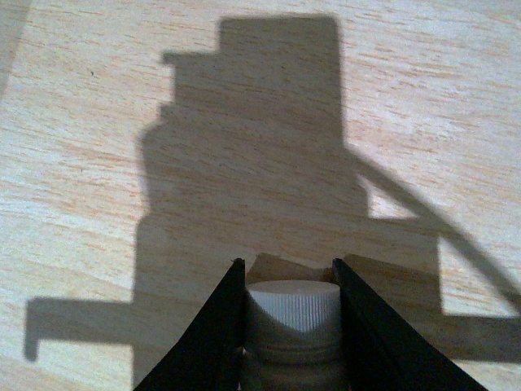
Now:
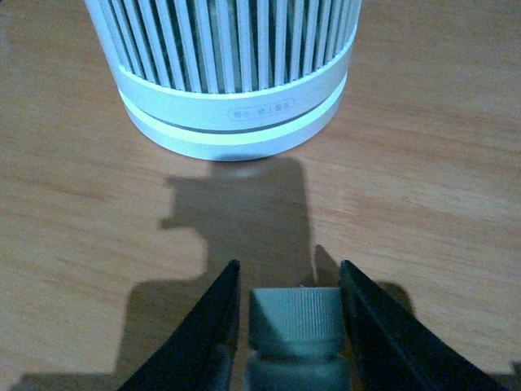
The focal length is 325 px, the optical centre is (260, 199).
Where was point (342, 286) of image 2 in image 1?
on the gripper
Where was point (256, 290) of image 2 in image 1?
moved
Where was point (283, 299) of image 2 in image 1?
moved
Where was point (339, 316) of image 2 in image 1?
on the gripper
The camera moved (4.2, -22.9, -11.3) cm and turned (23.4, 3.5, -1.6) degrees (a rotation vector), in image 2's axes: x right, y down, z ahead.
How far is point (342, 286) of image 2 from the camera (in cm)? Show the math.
Match in image 1: it moves with the camera, so can't triangulate
Depth by eye ≈ 10.0 cm
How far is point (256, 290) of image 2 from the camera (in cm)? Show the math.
Match in image 1: it moved, so can't triangulate
Depth by eye ≈ 9.3 cm
